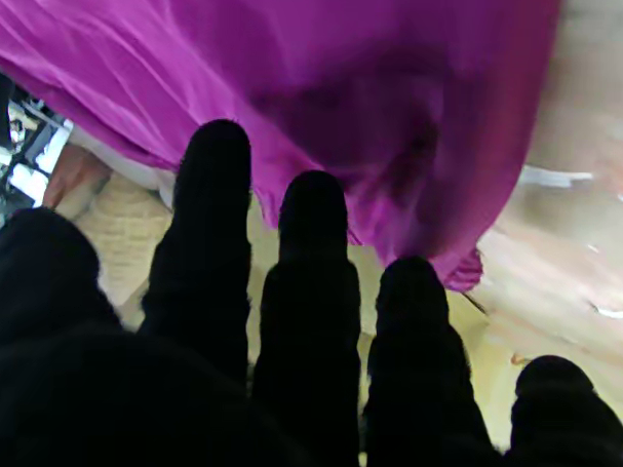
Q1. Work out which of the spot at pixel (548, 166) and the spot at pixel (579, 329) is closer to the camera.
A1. the spot at pixel (548, 166)

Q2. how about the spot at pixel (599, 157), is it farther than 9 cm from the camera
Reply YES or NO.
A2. YES

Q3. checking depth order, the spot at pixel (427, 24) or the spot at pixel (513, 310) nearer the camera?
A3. the spot at pixel (427, 24)

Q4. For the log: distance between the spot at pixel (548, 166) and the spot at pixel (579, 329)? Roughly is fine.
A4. ~20 cm

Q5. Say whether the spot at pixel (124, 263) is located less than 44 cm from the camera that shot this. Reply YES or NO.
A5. NO

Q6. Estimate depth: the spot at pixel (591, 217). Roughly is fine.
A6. ~17 cm

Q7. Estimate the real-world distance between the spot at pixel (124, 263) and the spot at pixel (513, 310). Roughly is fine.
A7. ~69 cm

